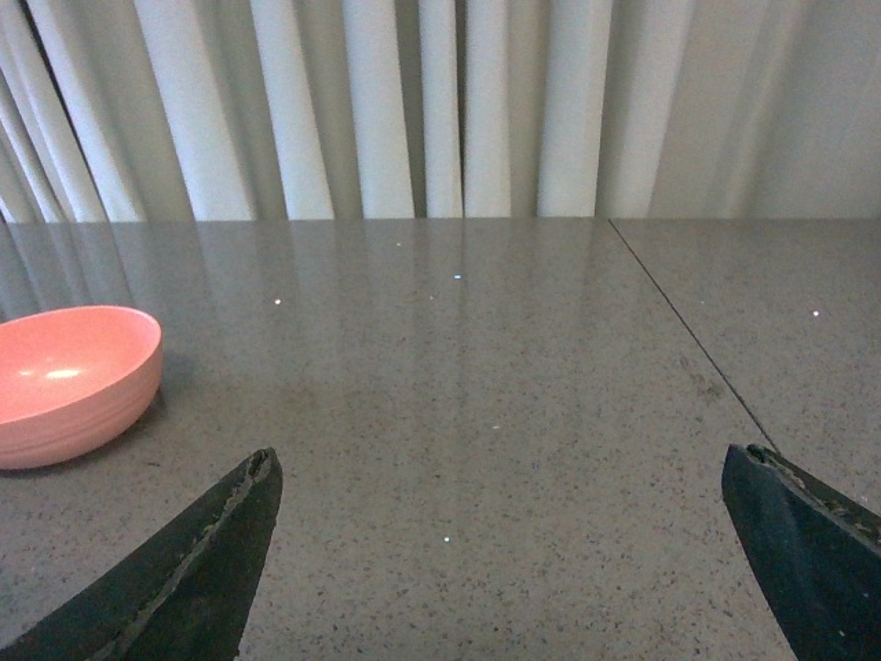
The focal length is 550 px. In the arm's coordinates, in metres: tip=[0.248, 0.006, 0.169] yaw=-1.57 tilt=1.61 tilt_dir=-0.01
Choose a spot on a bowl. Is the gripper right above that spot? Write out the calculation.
Bowl: pixel (68, 378)
Going straight down, the gripper lands: below the image
Gap right in the image ≈ -0.276 m
Gap up in the image ≈ 0.248 m
Image right, in the arm's axes = (cos(yaw), sin(yaw)) = (cos(-1.57), sin(-1.57)) = (0.001, -1.000)
Image up, in the arm's axes = (-sin(yaw), cos(yaw)) = (1.000, 0.001)
Move = gap right × image right + gap up × image up = -0.276 × (0.001, -1.000) + 0.248 × (1.000, 0.001) = (0.248, 0.276) m
Goal = tip + move = (0.248, 0.006) + (0.248, 0.276) = (0.496, 0.282) m
Distance to move = √(0.248² + 0.276²) = 0.371 m
Lined up (within 0.02 m)? 0.371 ≥ 0.02, so no
